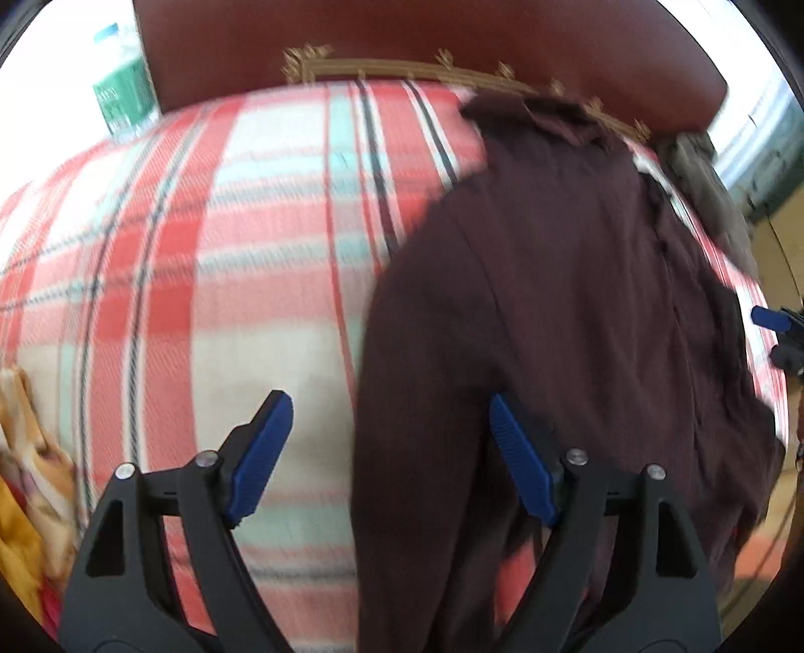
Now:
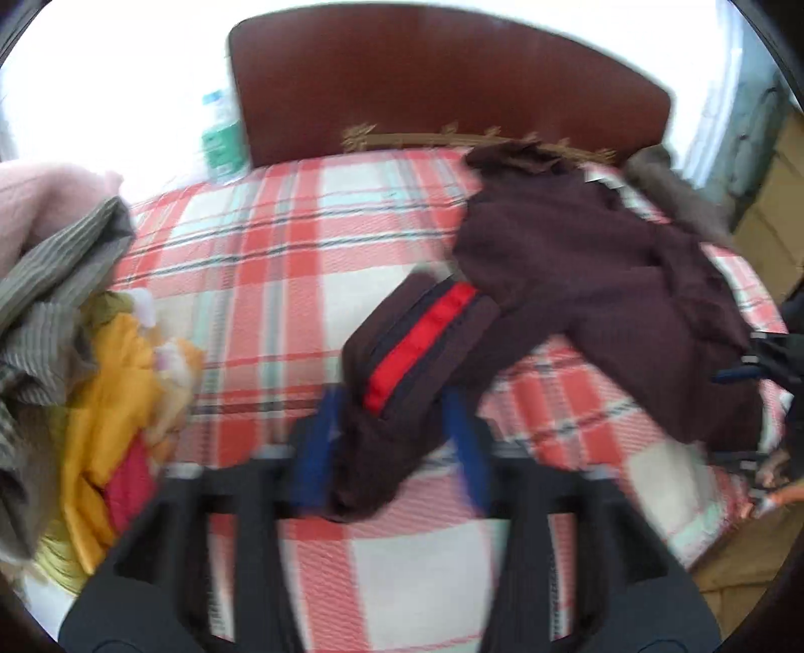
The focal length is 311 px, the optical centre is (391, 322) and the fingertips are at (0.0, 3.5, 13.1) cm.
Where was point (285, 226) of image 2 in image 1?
[162, 225]
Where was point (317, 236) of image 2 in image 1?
[200, 245]
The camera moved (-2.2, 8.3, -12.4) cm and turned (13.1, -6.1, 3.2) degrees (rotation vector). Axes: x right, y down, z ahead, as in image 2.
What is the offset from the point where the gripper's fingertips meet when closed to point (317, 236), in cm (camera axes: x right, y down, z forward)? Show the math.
In image 1: (200, 245)
Lens distortion: large, but it has little effect on this depth
Without the rotation = (200, 245) rotated by (-13.1, 6.1, -3.2) degrees = (245, 329)
Shift in y = 329 - 236 = 93 px
Pixels from centre = 329 - 322 = 7 px
Depth = (focal length · move down - pixels from centre · move ahead) / shift = (311 · 8.3 - 7 · (-12.4)) / 93 = (2581.3 - (-86.8)) / 93 = 2668.1 / 93 = 28.7 cm
Right of the camera ≈ -7.2 cm
Down from the camera ≈ -8.4 cm
Offset = (right, down, depth) - fingertips = (-7.2, -8.4, 28.7) - (0.0, 3.5, 13.1) = (-7.2, -11.9, 15.6) cm
Between the fingers? no
